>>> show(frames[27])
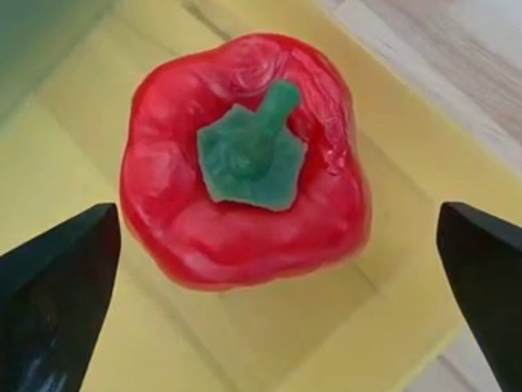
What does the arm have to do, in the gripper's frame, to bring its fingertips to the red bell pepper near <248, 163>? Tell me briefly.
0.2 inches to the left, 0.3 inches up and 0.7 inches forward.
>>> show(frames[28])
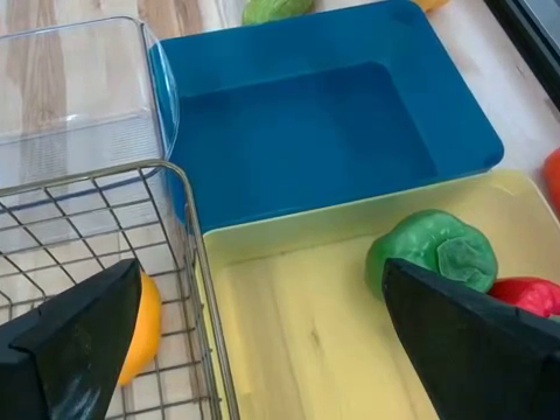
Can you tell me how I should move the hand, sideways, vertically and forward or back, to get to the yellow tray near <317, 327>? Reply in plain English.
2.5 inches to the right, 5.3 inches down and 6.0 inches forward in the gripper frame.
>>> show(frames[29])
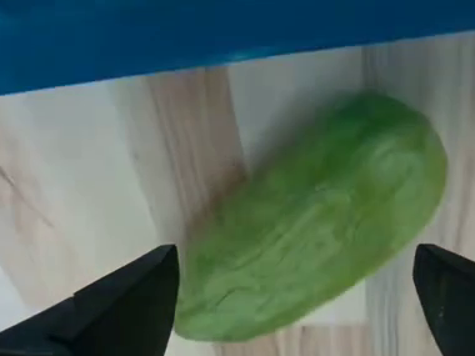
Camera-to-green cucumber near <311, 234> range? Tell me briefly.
4.6 inches.
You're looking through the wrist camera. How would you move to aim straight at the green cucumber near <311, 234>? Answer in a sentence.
0.2 inches to the right and 0.2 inches up should do it.
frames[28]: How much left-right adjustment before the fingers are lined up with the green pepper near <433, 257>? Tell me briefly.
Probably 4.9 inches to the right.
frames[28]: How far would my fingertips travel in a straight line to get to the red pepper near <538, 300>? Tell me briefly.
Roughly 8.6 inches.
